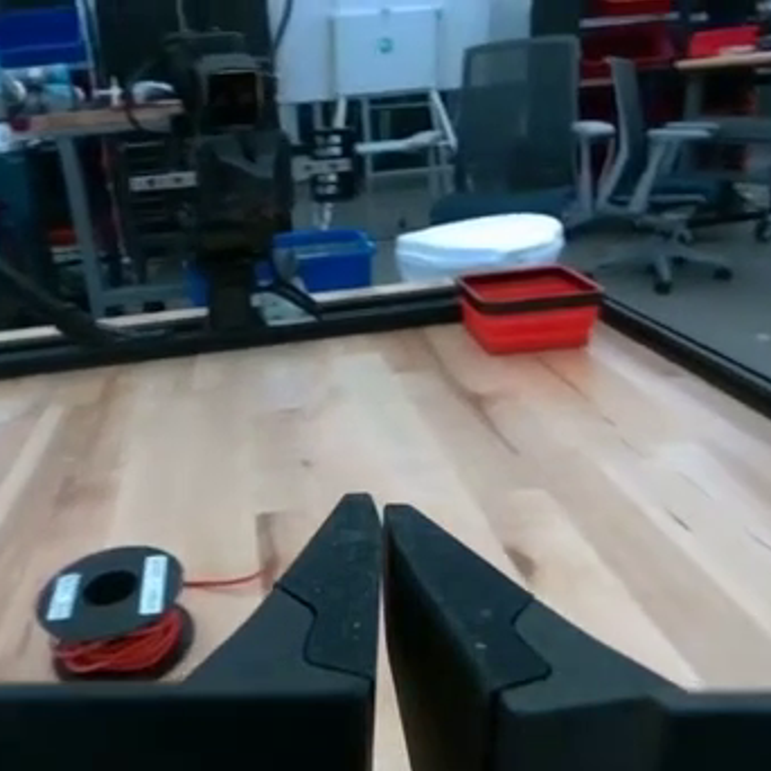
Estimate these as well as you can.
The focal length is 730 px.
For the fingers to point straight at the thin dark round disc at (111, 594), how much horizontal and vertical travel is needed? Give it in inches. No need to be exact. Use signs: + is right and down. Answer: (-4, +6)
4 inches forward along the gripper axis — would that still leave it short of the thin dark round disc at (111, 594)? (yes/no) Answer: yes
